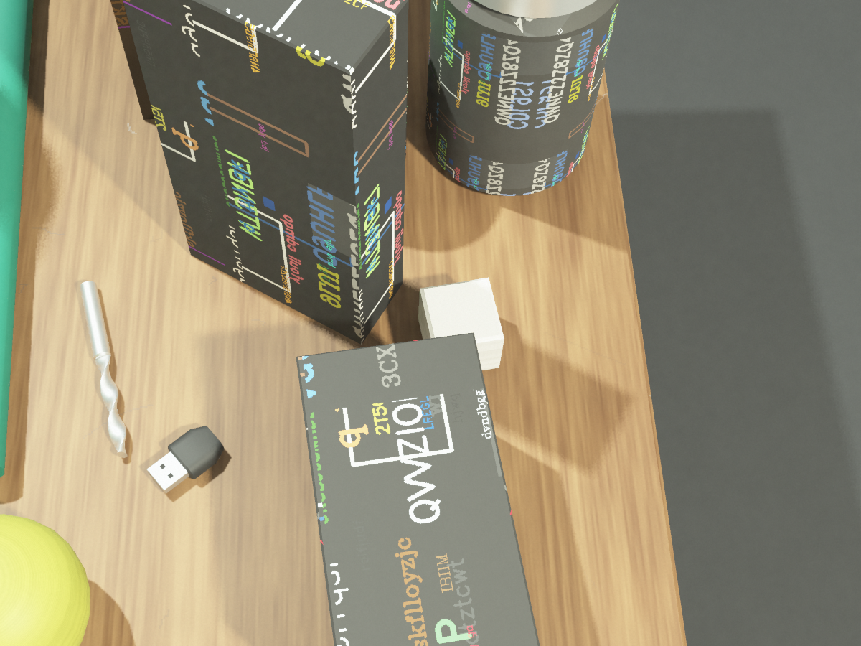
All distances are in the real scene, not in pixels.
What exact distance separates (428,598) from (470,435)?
0.060m

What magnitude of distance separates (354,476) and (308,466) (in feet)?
0.284

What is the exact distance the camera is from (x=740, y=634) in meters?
1.128

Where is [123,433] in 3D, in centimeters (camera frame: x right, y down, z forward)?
(-12.6, 4.6, 50.9)

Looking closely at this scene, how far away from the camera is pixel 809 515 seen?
3.885 feet

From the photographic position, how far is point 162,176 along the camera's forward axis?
57.7 cm

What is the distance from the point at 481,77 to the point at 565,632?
8.79 inches

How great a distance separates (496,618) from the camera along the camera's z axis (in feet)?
1.332

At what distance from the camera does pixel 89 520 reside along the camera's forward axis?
19.57 inches

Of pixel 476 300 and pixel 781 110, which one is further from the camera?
pixel 781 110

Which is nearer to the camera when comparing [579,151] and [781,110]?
[579,151]

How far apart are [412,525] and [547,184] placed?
8.19 inches

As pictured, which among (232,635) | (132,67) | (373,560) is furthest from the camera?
(132,67)

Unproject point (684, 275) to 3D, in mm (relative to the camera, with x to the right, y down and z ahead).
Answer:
(268, -50, 1307)

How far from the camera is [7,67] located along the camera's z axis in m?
0.575

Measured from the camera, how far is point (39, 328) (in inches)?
21.16

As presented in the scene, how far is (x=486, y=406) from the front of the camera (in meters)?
0.442
